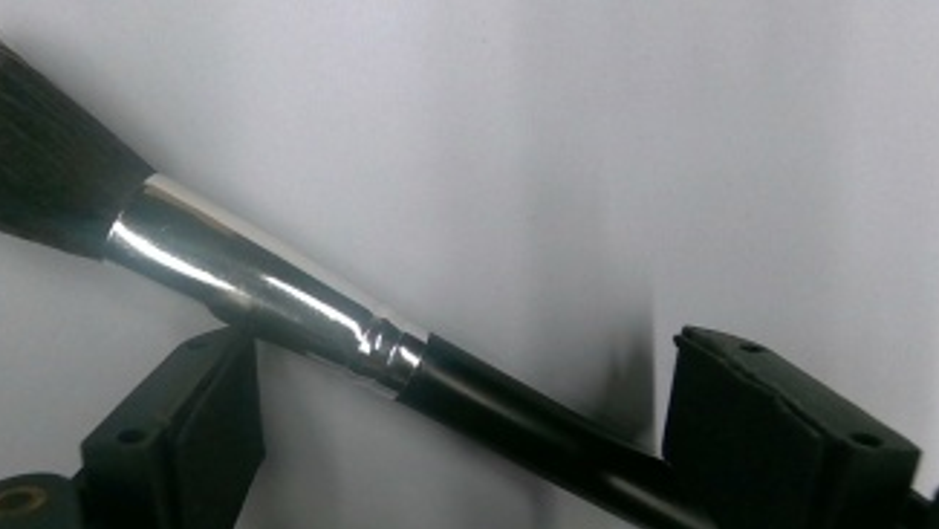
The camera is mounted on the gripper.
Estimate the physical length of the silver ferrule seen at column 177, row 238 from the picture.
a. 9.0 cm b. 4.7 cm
b
